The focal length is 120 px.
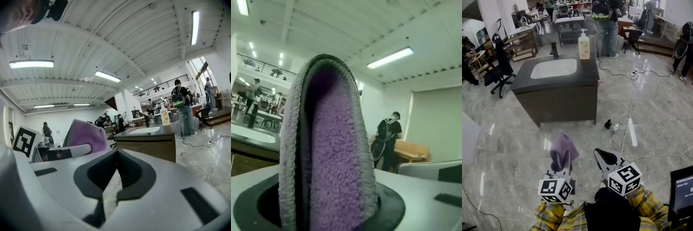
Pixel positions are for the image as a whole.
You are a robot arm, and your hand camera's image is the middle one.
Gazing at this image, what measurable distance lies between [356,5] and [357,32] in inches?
28.06

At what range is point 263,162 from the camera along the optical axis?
0.596m

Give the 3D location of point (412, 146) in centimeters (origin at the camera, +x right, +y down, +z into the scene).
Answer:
(177.3, 84.0, 334.5)

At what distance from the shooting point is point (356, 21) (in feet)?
6.715

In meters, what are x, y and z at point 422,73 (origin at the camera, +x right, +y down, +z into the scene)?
(2.278, -1.147, 3.481)

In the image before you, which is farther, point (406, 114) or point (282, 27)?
point (406, 114)

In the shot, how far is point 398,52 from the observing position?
228.3 centimetres

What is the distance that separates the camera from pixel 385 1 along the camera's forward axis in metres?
1.514

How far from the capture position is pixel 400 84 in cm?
435.6

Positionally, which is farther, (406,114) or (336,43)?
(406,114)

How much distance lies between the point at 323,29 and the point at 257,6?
159.3 cm

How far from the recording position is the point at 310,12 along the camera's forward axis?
1.900 metres

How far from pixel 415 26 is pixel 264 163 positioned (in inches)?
110.77

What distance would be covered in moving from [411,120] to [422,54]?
202.8 cm

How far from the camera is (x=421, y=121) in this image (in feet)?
12.130

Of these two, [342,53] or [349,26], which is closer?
[349,26]

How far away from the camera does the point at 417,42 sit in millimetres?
2300
